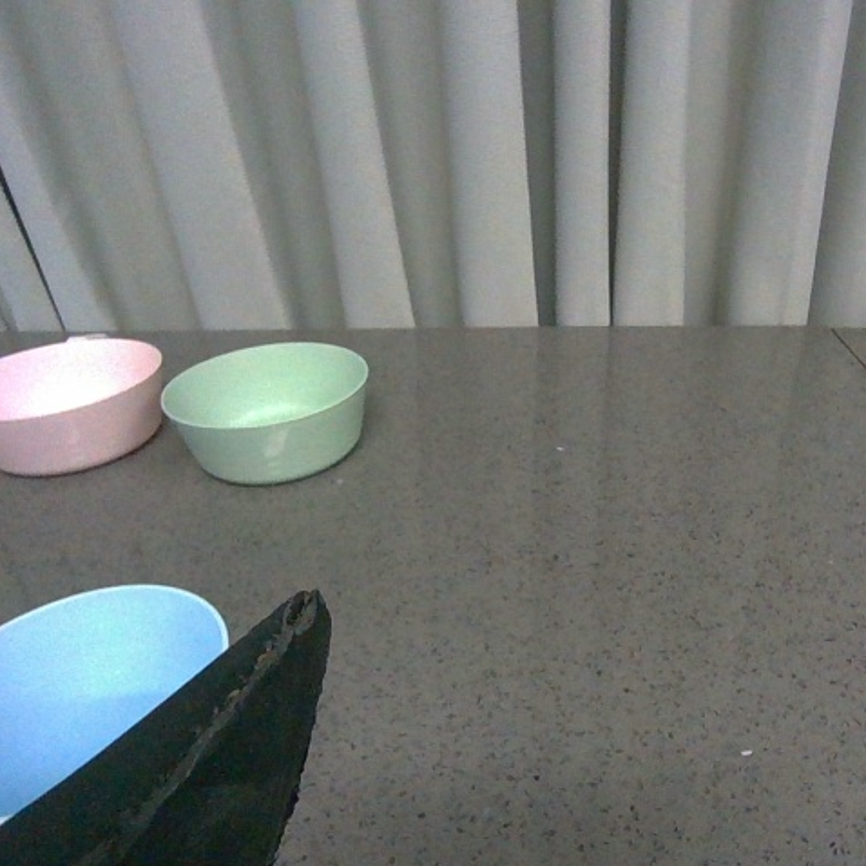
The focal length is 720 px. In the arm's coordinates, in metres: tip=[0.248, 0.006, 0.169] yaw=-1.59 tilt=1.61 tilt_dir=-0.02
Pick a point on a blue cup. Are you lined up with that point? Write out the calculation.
Blue cup: pixel (55, 683)
Spot straight below the gripper: below the picture
Error right in the picture: about -0.162 m
Error up in the picture: about 0.081 m
Picture right, in the arm's axes = (cos(yaw), sin(yaw)) = (cos(-1.59), sin(-1.59)) = (-0.019, -1.000)
Picture up, in the arm's axes = (-sin(yaw), cos(yaw)) = (1.000, -0.019)
Move = error right * picture right + error up * picture up = -0.162 * (-0.019, -1.000) + 0.081 * (1.000, -0.019) = (0.084, 0.160) m
Target = tip + move = (0.248, 0.006) + (0.084, 0.160) = (0.332, 0.166) m
Distance to move = sqrt(0.084^2 + 0.160^2) = 0.181 m
Lined up (within 0.02 m)? 0.181 >= 0.02, so no
